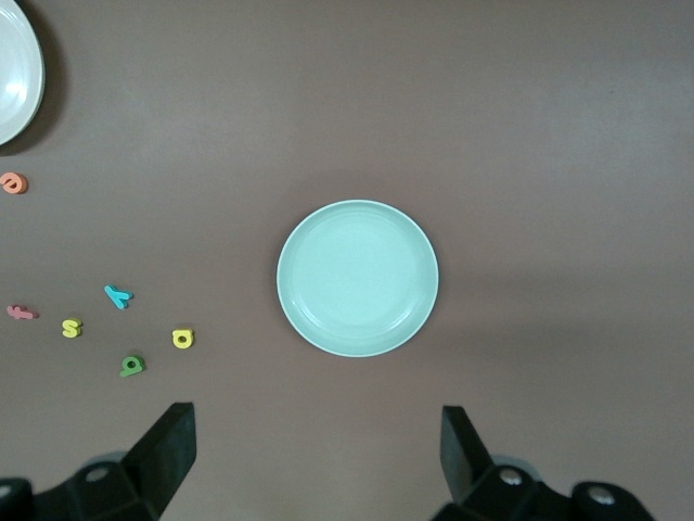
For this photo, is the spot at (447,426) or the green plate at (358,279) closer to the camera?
The spot at (447,426) sits closer.
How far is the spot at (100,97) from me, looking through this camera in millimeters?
502mm, roughly.
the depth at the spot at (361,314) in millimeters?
That's 544mm.
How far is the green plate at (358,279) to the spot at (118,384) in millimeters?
About 361mm.
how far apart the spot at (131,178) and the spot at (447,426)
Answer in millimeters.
About 512mm.
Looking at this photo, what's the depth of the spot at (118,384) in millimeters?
Its depth is about 571mm.
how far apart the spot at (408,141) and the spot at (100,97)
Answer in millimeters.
Approximately 376mm.
